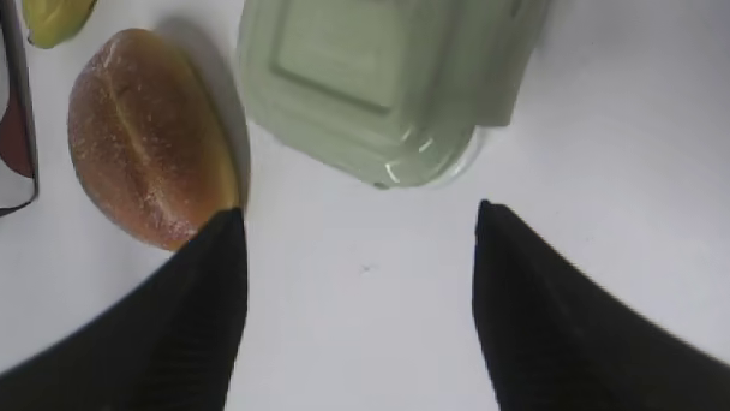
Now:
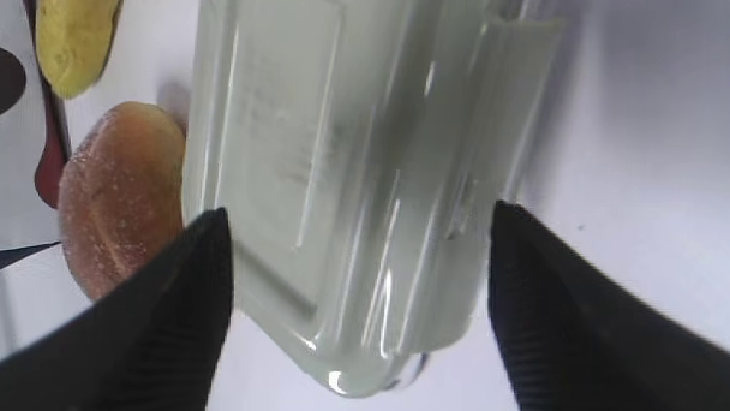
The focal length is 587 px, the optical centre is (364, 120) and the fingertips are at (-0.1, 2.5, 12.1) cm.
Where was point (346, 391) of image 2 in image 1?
[403, 179]
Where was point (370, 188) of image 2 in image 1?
out of view
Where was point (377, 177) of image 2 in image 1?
out of view
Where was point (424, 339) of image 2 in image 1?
[488, 112]
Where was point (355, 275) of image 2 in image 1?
[432, 66]
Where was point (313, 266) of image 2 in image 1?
[390, 74]
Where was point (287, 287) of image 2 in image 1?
[359, 100]
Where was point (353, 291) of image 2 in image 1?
[430, 80]
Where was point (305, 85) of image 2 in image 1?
out of view
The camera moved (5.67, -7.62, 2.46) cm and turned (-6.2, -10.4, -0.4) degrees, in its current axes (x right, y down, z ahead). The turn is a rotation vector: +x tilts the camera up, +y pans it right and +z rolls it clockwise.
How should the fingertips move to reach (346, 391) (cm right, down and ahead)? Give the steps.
Same point in image 1: (403, 179)
Lens distortion: small
Corrected for the turn = (403, 179) rotated by (6.2, 10.4, 0.4) degrees = (512, 117)
Shift in y = 117 - 391 = -274 px
Pixels from centre = 117 - 120 = -3 px
Depth = (focal length * move down - pixels from centre * move ahead) / shift = (587 * (-7.62) - (-3) * 2.46) / (-274) = (-4472.94 - (-7.38)) / (-274) = -4465.56 / (-274) = 16.3 cm
Right of the camera = (x - centre x) * depth / focal length = (346 - 364) * 16.3 / 587 = -0.5 cm
Down from the camera = (y - centre y) * depth / focal length = (391 - 120) * 16.3 / 587 = 7.5 cm
From the fingertips = (right, down, depth) - fingertips = (-0.5, 7.5, 16.3) - (-0.1, 2.5, 12.1) = (-0.4, 5.0, 4.2) cm
Between the fingers? no
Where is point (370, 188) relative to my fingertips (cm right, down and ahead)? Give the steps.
Same point in image 1: out of view, so can't triangulate
Depth: about 14.2 cm
Right of the camera = (x - centre x) * depth / focal length = (370 - 364) * 14.2 / 587 = 0.1 cm
Down from the camera = (y - centre y) * depth / focal length = (188 - 120) * 14.2 / 587 = 1.6 cm
From the fingertips = (right, down, depth) - fingertips = (0.1, 1.6, 14.2) - (-0.1, 2.5, 12.1) = (0.2, -0.9, 2.1) cm
Between the fingers? no
